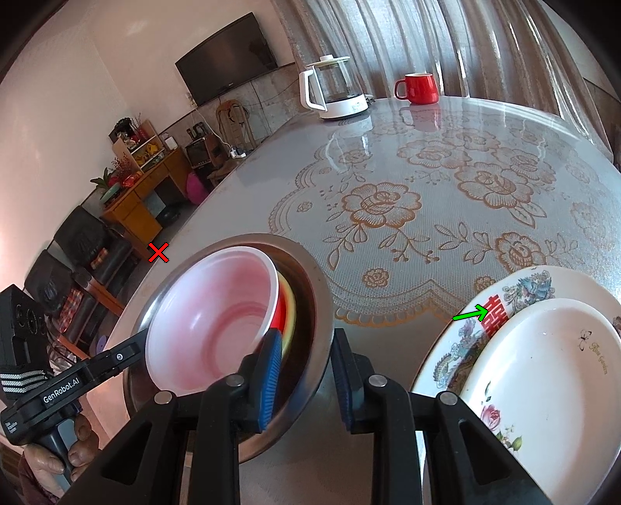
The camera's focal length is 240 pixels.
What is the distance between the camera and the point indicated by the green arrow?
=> about 101 mm
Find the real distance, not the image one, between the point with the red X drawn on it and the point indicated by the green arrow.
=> about 2686 mm
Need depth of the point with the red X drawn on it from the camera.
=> about 2194 mm
